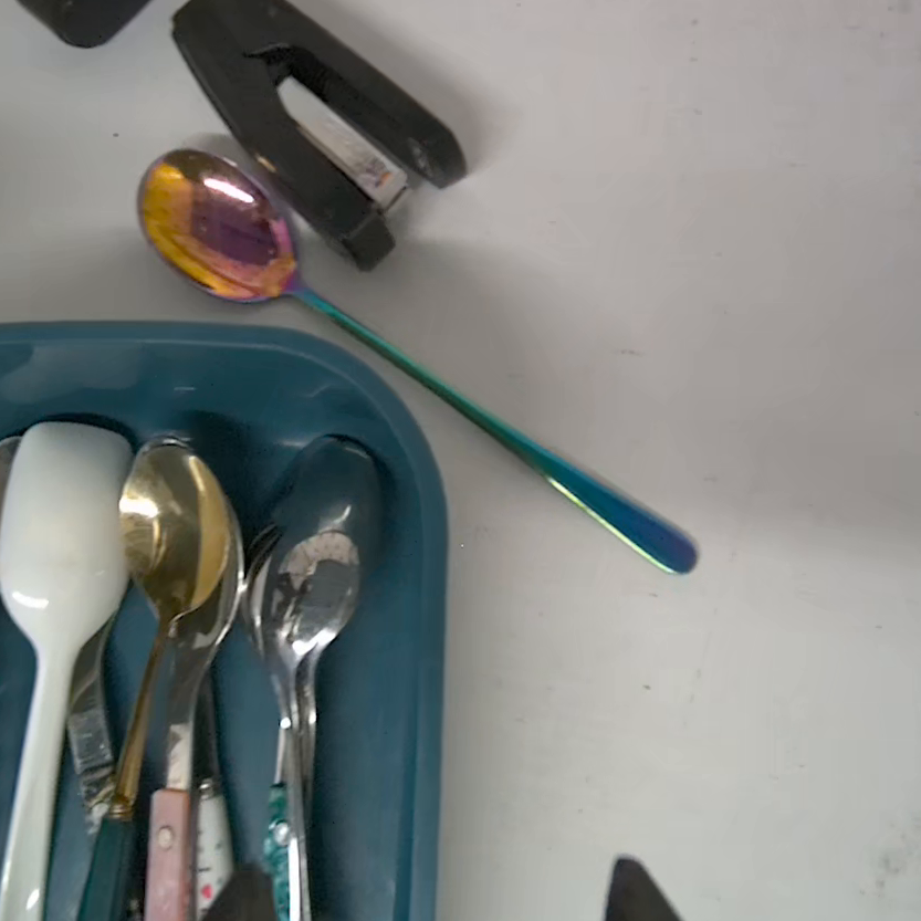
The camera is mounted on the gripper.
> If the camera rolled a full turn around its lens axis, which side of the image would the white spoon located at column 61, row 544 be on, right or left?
left
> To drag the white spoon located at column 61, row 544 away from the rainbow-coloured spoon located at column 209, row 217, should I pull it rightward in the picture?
no
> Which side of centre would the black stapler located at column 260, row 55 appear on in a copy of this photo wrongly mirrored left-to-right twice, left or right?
left
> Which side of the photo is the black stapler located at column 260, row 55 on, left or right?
left
